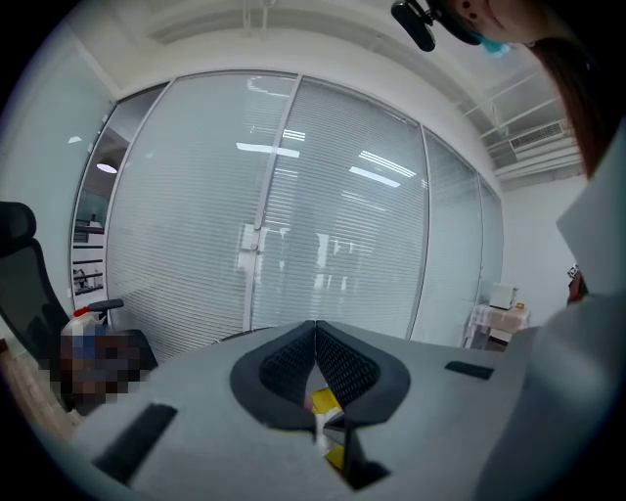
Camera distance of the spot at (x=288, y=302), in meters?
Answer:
Its depth is about 0.705 meters.
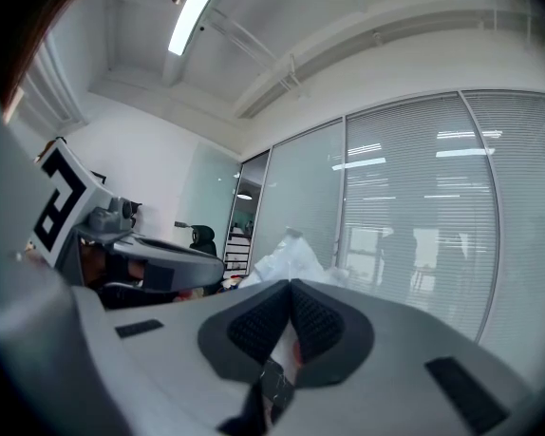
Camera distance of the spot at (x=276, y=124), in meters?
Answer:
Its depth is about 1.917 meters.
